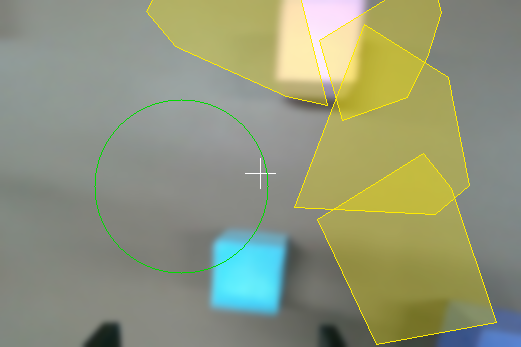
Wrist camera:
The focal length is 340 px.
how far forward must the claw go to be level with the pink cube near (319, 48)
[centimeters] 11.2 cm
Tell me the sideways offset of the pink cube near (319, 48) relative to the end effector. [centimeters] right 6.9 cm
